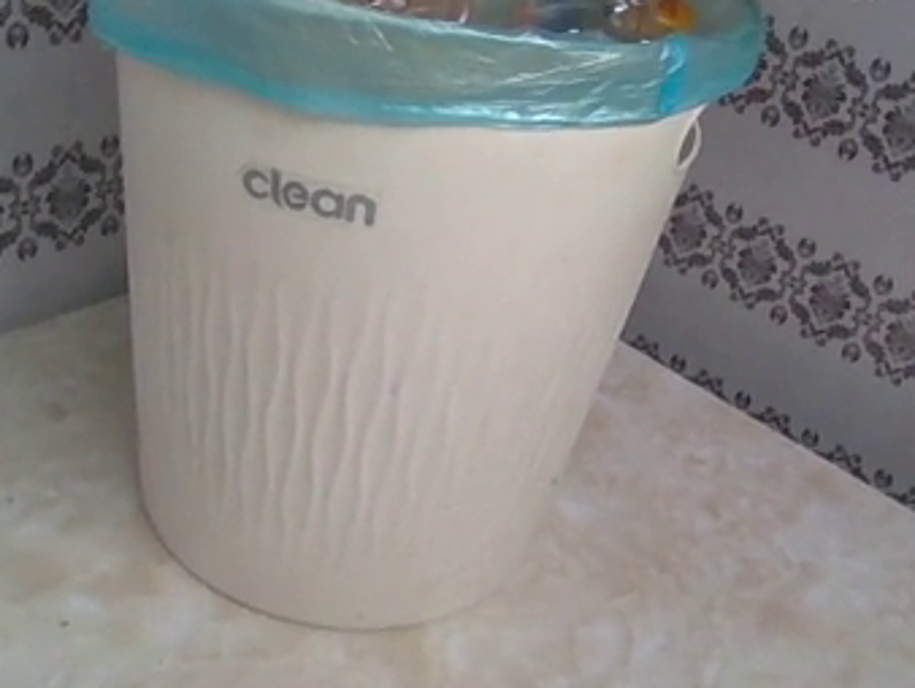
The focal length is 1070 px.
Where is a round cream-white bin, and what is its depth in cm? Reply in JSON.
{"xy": [380, 312], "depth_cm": 40.2}
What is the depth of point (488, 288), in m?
0.40
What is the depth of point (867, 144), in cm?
70.6
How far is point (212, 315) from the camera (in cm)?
42.5
